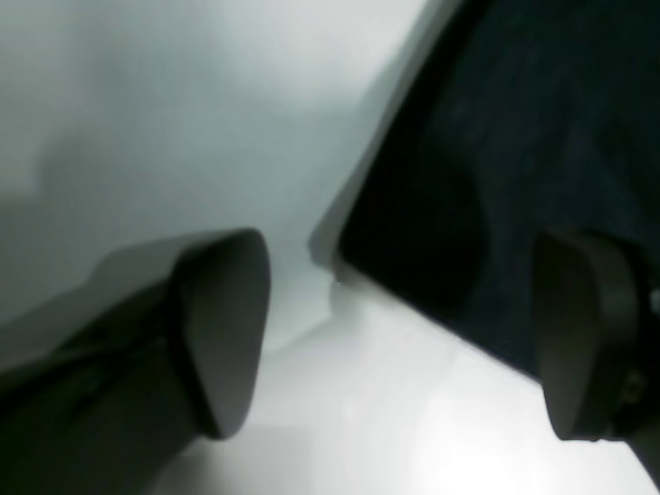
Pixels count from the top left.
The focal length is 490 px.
Question: Give me the depth of the surface at (x=282, y=231).
Answer: approx. 12.7 centimeters

Question: Please tell me the depth of the surface at (x=261, y=83) as seen from the camera.
Answer: approx. 12.8 centimeters

Question: camera to the surface at (x=228, y=25) distance pls
Answer: approx. 12.6 centimeters

Question: Give the 3D distance separating the surface at (x=262, y=482) and the surface at (x=57, y=300).
Answer: approx. 6.3 centimeters

Question: Estimate the distance between the camera and the surface at (x=346, y=101).
Answer: approx. 13.1 centimeters

Question: Is the surface at (x=57, y=300) less than 27 centimeters away from where the picture was taken? Reply YES or NO.
Answer: YES

Question: Compute the depth of the surface at (x=262, y=482) in camera coordinates.
Answer: approx. 12.2 centimeters

Question: Need depth of the surface at (x=271, y=470) from the camera.
Answer: approx. 12.2 centimeters

